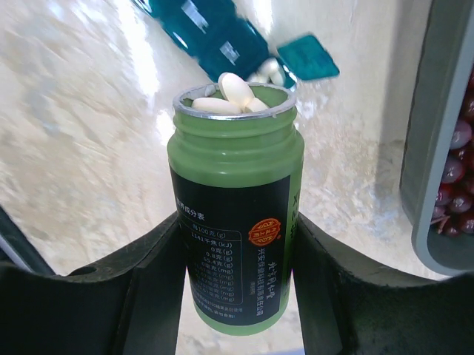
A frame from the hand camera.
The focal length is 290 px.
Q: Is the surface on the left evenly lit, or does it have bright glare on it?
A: It has bright, shiny patches of glare on it.
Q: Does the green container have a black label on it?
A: Yes, a black label with printed text wraps around the green container.
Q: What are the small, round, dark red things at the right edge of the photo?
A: Probably grapes
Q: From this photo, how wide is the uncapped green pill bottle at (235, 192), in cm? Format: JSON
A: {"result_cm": 4.5}
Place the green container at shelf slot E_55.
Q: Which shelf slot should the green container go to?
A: The green container should go to shelf slot E_55.
